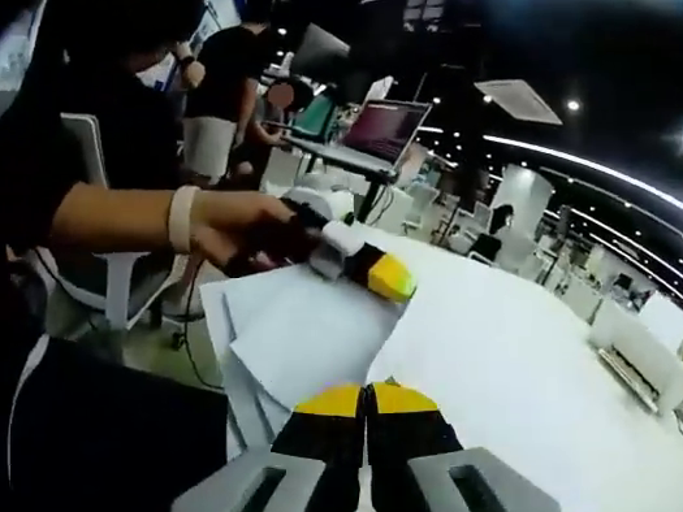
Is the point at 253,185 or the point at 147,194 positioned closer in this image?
the point at 147,194

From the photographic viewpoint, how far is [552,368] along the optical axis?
319 millimetres

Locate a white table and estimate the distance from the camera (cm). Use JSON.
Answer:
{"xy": [535, 373], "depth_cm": 29.0}

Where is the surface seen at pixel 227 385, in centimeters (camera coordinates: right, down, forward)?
(-6.8, 7.5, 13.8)

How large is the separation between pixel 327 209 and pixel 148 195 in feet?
0.60

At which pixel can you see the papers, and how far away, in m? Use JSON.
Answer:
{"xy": [299, 329], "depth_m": 0.168}

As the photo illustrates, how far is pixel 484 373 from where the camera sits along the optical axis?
26.3 cm

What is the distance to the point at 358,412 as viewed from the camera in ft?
0.28

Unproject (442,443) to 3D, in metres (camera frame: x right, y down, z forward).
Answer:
(0.027, 0.052, 0.059)

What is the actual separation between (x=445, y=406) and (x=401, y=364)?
0.06 m

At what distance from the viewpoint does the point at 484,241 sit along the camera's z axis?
2.17 m

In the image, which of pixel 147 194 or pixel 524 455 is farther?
pixel 147 194

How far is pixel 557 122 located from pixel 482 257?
2329 mm

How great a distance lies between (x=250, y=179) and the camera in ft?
6.48

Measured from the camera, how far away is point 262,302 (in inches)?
7.11

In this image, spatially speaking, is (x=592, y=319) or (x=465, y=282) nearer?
(x=465, y=282)

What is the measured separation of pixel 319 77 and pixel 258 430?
1740 mm

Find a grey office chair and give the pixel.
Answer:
(111, 270)

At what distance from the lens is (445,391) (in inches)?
8.57

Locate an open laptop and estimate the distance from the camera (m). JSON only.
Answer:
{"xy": [384, 126], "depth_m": 0.825}

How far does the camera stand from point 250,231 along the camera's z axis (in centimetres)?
23.3
